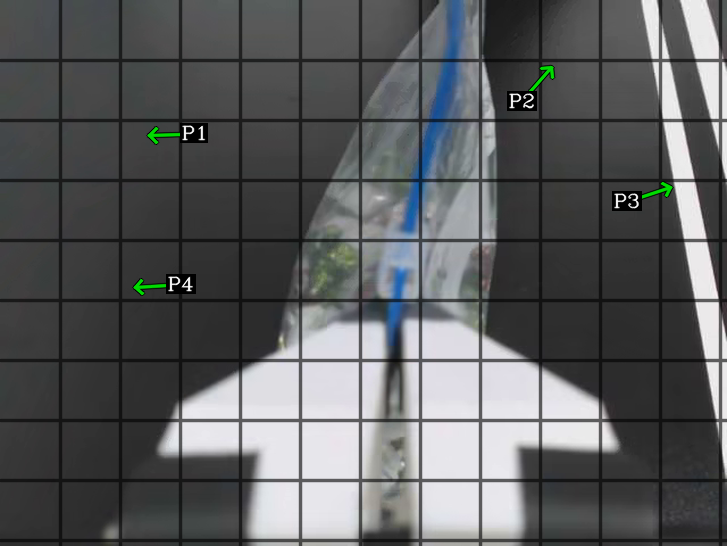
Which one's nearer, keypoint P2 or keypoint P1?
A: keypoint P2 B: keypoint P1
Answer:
B
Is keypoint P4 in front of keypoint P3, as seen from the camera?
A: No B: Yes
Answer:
B
